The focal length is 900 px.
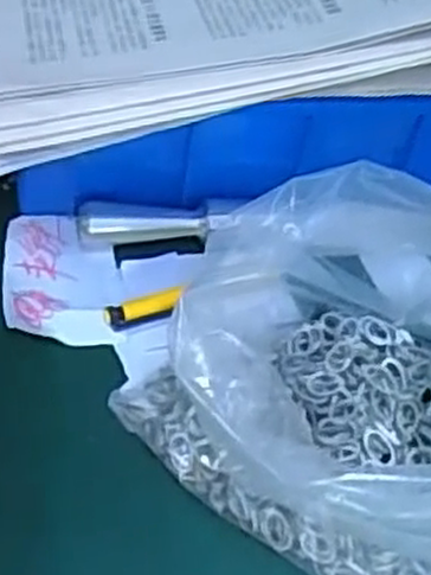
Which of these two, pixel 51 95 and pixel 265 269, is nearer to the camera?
pixel 51 95

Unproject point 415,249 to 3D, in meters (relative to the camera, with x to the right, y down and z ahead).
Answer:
(0.083, -0.016, 0.379)

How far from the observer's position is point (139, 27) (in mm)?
379

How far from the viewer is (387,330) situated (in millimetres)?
392

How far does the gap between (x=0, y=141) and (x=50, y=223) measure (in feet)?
0.33

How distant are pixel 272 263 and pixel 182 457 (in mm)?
89

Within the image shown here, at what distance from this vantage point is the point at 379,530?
12.21 inches

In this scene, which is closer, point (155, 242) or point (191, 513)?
point (191, 513)

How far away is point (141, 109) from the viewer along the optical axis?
1.130ft

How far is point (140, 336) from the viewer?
40.4cm

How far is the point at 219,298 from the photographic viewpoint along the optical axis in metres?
0.39

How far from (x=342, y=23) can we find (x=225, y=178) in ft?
0.31

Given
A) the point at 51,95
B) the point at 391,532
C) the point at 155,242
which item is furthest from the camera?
the point at 155,242

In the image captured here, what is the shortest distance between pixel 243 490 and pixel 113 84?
0.543 ft

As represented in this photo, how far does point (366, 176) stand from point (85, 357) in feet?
0.47

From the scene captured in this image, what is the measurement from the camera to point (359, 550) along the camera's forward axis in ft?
1.12

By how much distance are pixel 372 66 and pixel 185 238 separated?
4.86 inches

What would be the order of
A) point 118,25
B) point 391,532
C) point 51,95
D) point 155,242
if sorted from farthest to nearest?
point 155,242
point 118,25
point 51,95
point 391,532

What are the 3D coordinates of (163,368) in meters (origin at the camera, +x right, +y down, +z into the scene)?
(-0.023, 0.035, 0.392)

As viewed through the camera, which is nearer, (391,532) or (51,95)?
(391,532)

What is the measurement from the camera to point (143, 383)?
0.39 metres

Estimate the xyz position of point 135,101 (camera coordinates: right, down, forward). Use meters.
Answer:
(-0.031, -0.072, 0.344)

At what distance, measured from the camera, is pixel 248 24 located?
37.4 centimetres
